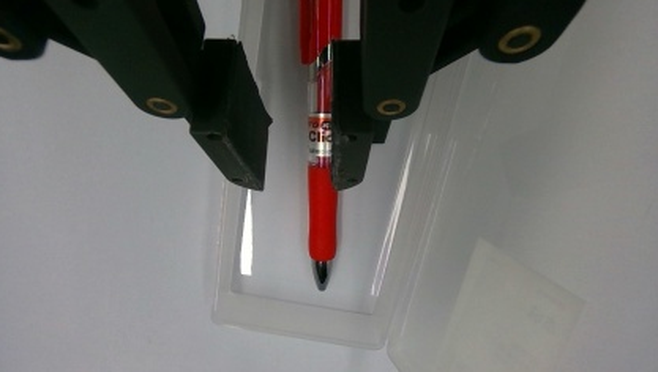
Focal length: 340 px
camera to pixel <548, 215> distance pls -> approximately 0.15 metres
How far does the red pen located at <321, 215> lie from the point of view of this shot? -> approximately 0.13 metres
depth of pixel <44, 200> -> approximately 0.14 metres
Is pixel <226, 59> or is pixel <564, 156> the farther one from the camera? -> pixel <564, 156>
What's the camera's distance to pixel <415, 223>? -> approximately 0.15 metres
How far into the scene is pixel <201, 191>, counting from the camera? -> approximately 0.14 metres
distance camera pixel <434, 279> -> approximately 0.16 metres
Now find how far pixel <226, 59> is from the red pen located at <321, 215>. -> approximately 0.07 metres
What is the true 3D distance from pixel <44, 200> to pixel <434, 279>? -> approximately 0.17 metres
